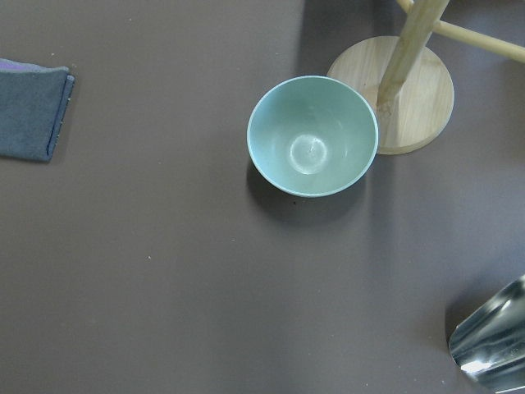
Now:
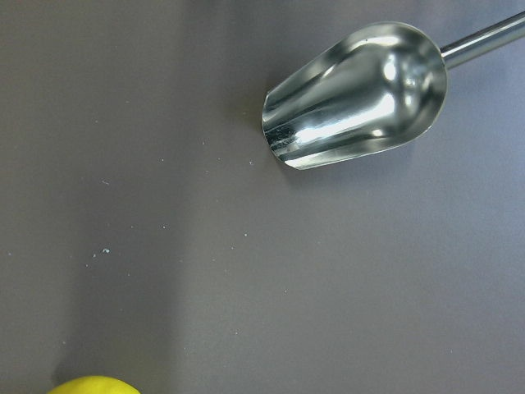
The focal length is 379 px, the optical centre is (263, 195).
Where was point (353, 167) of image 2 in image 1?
out of view
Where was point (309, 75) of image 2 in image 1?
[490, 309]
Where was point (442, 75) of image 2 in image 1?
out of view
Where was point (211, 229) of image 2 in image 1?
out of view
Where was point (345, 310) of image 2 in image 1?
out of view
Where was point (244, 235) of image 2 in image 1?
out of view
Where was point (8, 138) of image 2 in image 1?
[243, 372]
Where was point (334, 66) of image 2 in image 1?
[510, 300]
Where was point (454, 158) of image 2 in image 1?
out of view
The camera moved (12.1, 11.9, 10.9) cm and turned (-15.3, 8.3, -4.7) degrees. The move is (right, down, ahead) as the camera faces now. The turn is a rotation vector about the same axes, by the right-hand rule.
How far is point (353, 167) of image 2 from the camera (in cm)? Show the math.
In image 1: out of view, so can't triangulate
Estimated depth ≈ 33.9 cm
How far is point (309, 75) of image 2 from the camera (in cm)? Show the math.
In image 1: (490, 309)
Lens distortion: small
With the camera's turn undone = (490, 309) rotated by (15.3, -8.3, 4.7) degrees = (408, 214)
Disparity in y = 214 − 75 = 139 px
Pixels from centre = 214 − 195 = 19 px
Depth = (focal length × move down − pixels from centre × move ahead) ÷ disparity = (379 × 11.9 − 19 × 10.9) ÷ 139 = (4510.1 − 207.1) ÷ 139 = 4303 ÷ 139 = 31.0 cm
